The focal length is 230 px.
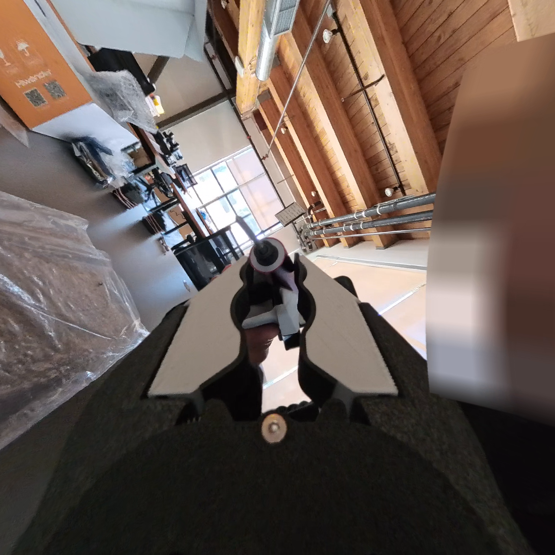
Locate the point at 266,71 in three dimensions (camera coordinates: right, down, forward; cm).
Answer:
(-17.5, -342.1, 386.8)

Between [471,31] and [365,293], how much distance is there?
254.1 cm

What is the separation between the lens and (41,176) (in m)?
0.27

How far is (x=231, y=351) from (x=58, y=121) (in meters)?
0.43

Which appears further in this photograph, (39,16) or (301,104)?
(301,104)

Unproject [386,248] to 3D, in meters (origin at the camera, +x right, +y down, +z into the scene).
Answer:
(1.853, -0.496, 3.975)

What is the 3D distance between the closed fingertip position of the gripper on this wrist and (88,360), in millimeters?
179

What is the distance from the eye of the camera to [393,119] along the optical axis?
8.466ft

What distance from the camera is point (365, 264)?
3909mm

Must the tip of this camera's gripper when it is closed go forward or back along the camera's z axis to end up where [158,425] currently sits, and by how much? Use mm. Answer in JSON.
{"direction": "back", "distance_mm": 97}

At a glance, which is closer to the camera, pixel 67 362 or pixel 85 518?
pixel 85 518

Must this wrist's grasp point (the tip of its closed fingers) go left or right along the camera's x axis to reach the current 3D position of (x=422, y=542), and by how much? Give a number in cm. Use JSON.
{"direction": "right", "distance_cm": 2.3}

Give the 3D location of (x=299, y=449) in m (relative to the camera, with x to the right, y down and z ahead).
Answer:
(0.004, 0.036, 0.048)

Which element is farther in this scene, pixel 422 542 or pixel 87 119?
pixel 87 119

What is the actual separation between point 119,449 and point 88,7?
81.5 cm

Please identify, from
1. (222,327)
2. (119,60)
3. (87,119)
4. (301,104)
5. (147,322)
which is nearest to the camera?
(222,327)

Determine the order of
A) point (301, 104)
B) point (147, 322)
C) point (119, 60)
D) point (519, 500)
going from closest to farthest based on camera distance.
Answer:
point (519, 500) → point (147, 322) → point (119, 60) → point (301, 104)

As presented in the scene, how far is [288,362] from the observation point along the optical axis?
260.8cm

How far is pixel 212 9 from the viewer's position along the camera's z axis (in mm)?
4833

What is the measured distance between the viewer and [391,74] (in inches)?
94.88

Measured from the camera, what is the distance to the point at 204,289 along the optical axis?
0.10 metres

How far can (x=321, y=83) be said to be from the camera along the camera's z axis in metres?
3.45

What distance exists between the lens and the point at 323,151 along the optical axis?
182.71 inches

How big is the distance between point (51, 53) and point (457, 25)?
306.9 centimetres

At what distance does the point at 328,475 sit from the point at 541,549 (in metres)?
0.24

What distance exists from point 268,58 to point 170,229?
313.1cm

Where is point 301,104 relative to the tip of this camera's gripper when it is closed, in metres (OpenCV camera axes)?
(0.461, -3.323, 4.347)
